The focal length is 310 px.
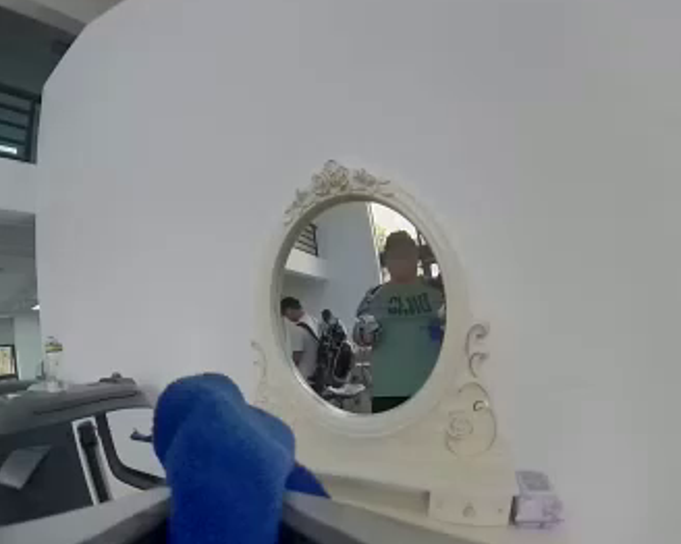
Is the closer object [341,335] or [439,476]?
[439,476]

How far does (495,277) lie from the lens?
0.737m

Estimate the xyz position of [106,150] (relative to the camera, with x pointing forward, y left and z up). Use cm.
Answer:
(138.6, 120.2, 74.2)

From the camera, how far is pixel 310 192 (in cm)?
87.9

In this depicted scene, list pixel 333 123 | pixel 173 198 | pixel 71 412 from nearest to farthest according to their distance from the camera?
1. pixel 71 412
2. pixel 333 123
3. pixel 173 198

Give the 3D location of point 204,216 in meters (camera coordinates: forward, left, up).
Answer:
(1.056, 0.468, 0.212)

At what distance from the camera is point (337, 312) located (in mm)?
877

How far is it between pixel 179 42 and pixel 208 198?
0.899 metres

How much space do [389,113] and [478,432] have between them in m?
0.807

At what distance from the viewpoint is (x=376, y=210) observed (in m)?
0.867

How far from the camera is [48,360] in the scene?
0.672 meters

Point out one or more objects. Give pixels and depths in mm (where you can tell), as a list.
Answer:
- cloth (221,520): 64 mm
- oval mirror (372,322)
- table (434,495): 594 mm

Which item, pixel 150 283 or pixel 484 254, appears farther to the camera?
pixel 150 283

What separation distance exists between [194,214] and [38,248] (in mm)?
1858

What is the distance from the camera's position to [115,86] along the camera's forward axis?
56.66 inches

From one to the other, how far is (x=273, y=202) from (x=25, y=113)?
3.082m

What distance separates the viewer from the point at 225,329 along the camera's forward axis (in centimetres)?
98.0

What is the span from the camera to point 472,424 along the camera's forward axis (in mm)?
694
